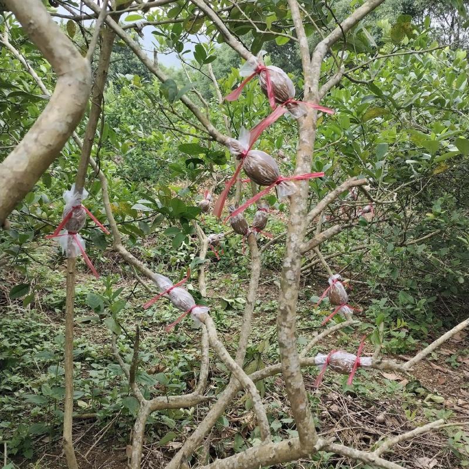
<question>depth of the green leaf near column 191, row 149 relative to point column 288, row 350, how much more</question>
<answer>about 0.38 m</answer>
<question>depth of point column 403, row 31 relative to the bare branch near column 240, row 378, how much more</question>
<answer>about 0.40 m</answer>
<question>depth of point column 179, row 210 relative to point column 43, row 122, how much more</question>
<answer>about 0.63 m</answer>
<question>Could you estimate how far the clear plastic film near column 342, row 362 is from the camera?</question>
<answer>about 1.55 m</answer>
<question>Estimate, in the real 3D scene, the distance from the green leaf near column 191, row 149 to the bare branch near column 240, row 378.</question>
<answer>about 0.62 m</answer>
